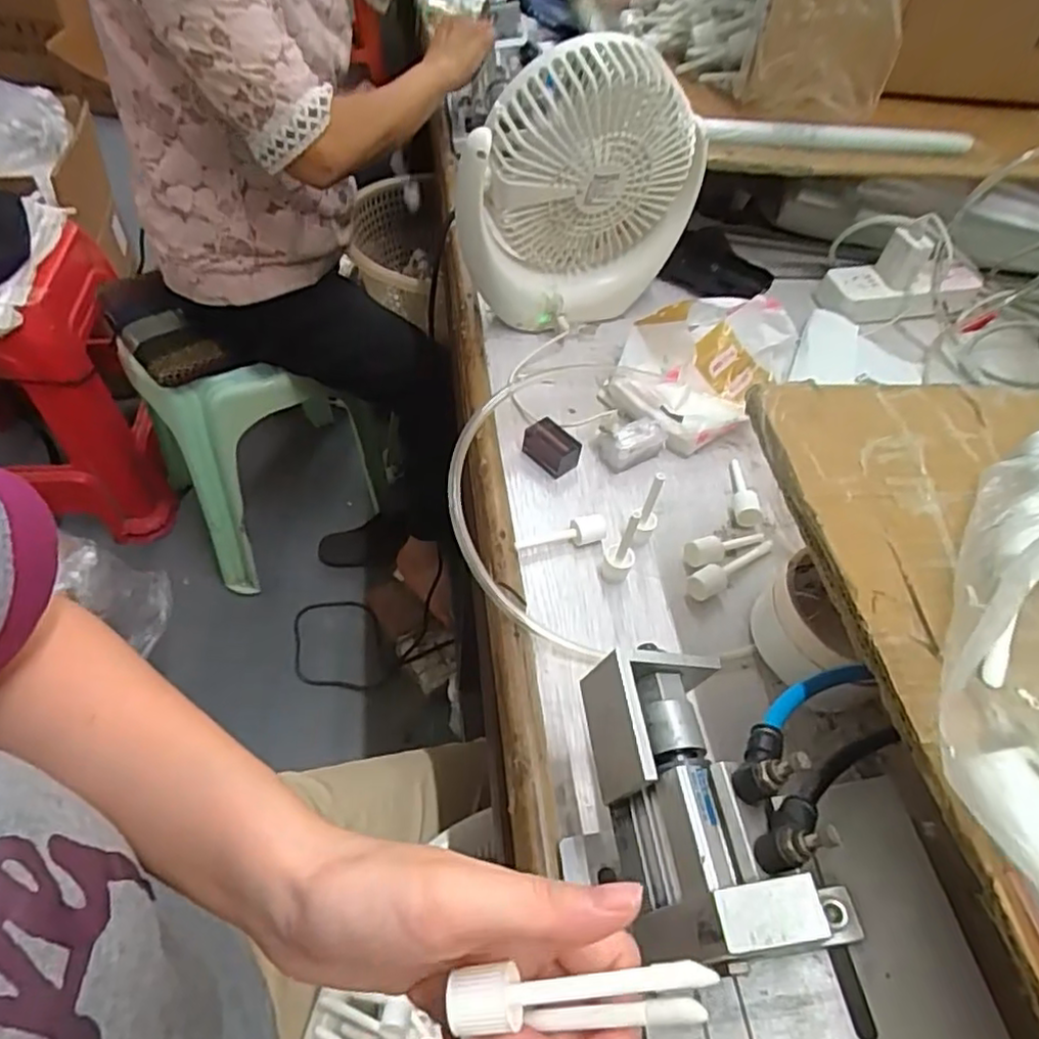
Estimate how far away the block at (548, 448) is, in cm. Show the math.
Endpoints: (527, 427), (574, 468)
Physical size ≈ 4.7 cm
Size in the image = √((574 − 527)² + (468 − 427)²) = 62 px
Focal length ≈ 680 px
Depth = focal length × physical size / size in the image = 680 × 4.7 / 62 = 51.5 cm
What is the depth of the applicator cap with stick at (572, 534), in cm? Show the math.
Endpoints: (515, 547), (606, 526)
Physical size ≈ 6.3 cm
Size in the image = √((606 − 515)² + (547 − 526)²) = 93 px
Depth = focal length × physical size / size in the image = 680 × 6.3 / 93 = 46.1 cm
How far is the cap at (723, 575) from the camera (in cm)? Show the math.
Endpoints: (686, 594), (771, 548)
Physical size ≈ 6.5 cm
Size in the image = √((771 − 686)² + (594 − 548)²) = 97 px
Depth = focal length × physical size / size in the image = 680 × 6.5 / 97 = 45.6 cm
